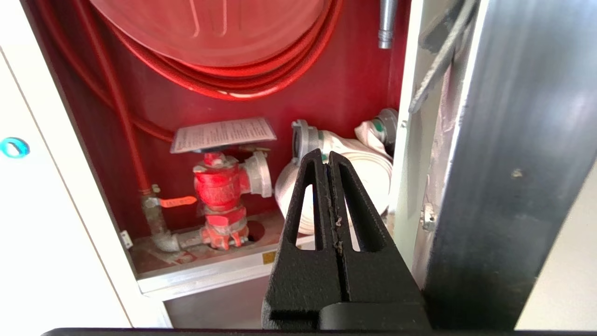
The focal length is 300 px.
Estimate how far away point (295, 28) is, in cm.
50.2
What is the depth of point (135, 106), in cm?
64.8
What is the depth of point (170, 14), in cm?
46.3
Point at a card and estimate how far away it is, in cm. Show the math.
Position in the image: (223, 134)
Edges: (173, 141), (271, 127)
Apparent size = sqrt((271 - 173)**2 + (141 - 127)**2) = 99 px
Actual size ~ 20.0 cm
Depth = focal length * actual size / apparent size = 300 * 20.0 / 99 = 60.6 cm
